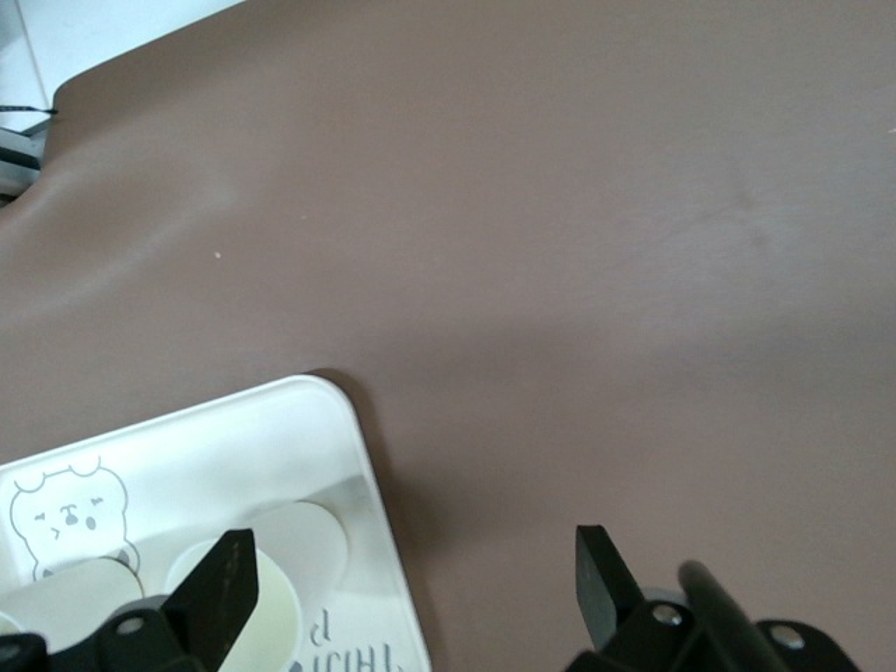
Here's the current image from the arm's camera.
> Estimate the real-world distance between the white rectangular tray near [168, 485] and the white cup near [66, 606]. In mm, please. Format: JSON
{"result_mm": 94}
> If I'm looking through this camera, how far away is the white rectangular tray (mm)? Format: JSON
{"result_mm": 360}
